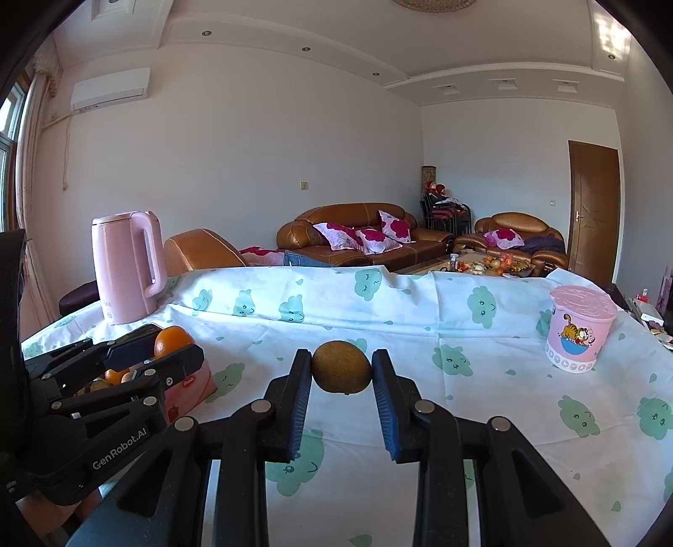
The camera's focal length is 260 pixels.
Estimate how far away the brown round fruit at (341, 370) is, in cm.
12.0
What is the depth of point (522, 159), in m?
2.80
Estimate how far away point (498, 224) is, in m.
3.03
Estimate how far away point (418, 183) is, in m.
4.01
